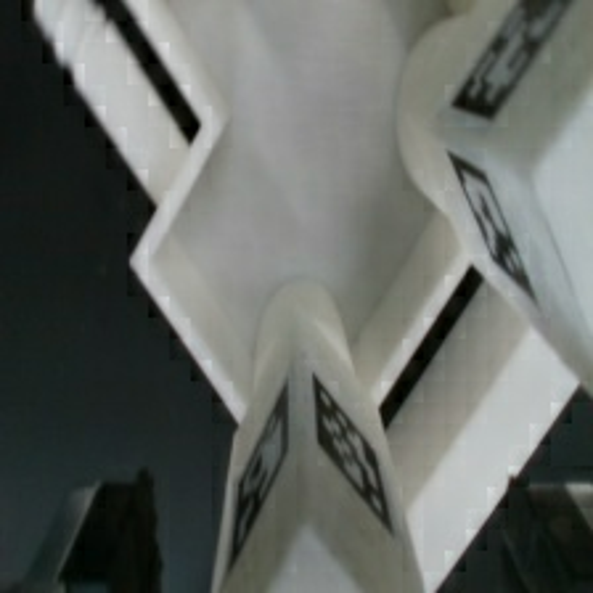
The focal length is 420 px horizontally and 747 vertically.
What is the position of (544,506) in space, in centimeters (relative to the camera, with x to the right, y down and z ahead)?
(4.2, 2.1, 7.3)

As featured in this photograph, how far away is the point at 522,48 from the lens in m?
0.079

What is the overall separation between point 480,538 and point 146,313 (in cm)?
14.1

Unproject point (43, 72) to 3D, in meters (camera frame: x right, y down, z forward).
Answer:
(-0.082, -0.039, 0.134)

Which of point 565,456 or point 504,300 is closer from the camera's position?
point 504,300

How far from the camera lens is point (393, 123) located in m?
0.141

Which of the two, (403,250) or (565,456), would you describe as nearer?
(403,250)

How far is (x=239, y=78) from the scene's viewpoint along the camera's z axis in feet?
0.446

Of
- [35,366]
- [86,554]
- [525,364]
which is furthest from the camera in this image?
[35,366]

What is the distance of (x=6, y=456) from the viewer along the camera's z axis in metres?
0.156

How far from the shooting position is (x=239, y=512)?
3.64 inches

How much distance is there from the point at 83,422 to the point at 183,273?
0.184 ft

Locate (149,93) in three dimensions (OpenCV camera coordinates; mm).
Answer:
(-44, -33, 123)

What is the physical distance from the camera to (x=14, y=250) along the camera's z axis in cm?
14.3

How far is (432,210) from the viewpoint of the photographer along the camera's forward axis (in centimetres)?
14.7

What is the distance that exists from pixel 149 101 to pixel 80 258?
4.6 centimetres

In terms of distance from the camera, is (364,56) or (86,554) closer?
(86,554)

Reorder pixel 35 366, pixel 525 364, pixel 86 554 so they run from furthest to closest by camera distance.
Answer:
pixel 35 366 > pixel 525 364 > pixel 86 554

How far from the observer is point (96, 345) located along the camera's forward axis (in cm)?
15.1

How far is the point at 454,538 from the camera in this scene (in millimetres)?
137

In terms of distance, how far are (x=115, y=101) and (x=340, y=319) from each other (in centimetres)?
8.2

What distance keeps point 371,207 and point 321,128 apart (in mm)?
24

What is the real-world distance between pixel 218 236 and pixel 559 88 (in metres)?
0.107
